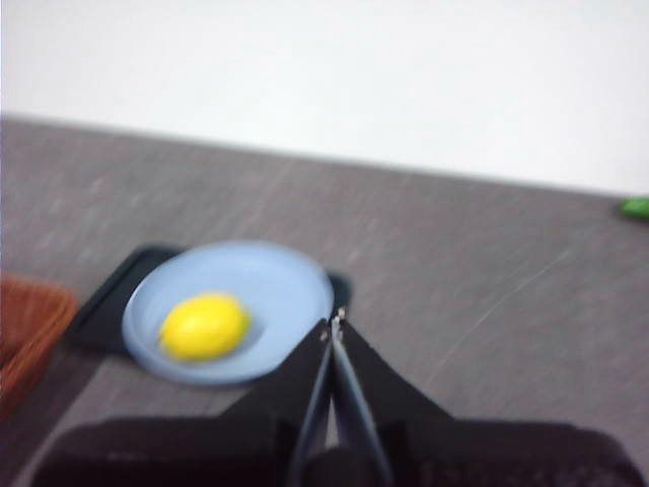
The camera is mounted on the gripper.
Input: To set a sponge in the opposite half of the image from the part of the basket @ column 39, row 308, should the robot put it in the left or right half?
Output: right
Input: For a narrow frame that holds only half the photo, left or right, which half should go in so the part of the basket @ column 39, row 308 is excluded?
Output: right
